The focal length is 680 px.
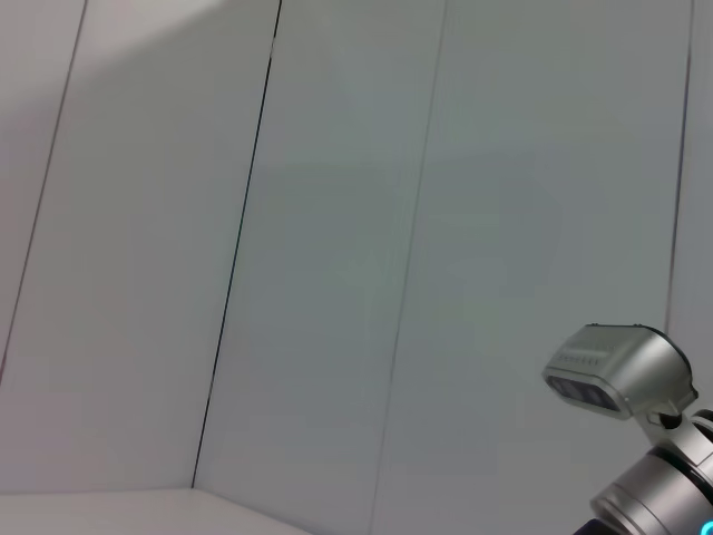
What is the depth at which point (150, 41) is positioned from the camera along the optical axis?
114.5 centimetres

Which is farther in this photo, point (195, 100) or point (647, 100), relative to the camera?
point (195, 100)

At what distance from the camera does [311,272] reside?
1.173 metres

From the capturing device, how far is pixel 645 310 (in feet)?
2.727

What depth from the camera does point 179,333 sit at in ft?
3.936

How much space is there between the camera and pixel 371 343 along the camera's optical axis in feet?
3.504

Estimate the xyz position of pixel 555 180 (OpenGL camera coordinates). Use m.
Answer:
(0.285, 0.127, -0.943)

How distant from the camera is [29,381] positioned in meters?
1.001

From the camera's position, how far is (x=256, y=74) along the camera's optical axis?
1.320 meters

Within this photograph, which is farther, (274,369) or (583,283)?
(274,369)

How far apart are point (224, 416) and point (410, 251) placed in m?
0.461

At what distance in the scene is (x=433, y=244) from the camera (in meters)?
1.040

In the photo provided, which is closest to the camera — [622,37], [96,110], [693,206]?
[693,206]

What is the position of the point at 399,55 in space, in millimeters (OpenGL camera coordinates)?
(85, 371, -1165)

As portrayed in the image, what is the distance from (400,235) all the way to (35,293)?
1.820 ft

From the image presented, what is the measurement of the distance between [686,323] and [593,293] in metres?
0.116

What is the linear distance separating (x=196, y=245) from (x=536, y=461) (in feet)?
2.249

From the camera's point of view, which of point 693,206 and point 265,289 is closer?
point 693,206

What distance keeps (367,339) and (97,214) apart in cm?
46.9

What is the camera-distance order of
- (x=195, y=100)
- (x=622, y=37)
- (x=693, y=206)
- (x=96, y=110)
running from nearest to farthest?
(x=693, y=206), (x=622, y=37), (x=96, y=110), (x=195, y=100)

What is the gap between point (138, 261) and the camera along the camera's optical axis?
1.133 m

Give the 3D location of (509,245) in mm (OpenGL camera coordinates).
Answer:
(227, 37, -963)

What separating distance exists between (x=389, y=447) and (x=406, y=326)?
0.182m
